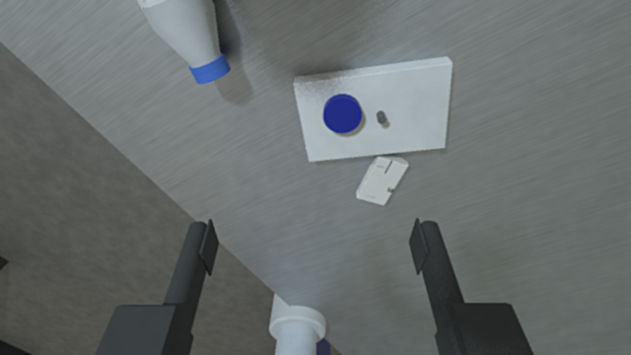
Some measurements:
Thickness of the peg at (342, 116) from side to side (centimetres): 3.4 cm
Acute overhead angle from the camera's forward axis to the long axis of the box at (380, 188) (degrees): 15 deg
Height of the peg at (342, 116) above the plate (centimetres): 0.9 cm
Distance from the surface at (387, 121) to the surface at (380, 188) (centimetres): 8.3 cm
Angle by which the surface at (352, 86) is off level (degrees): 0 deg
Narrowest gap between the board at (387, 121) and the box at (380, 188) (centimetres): 0.6 cm
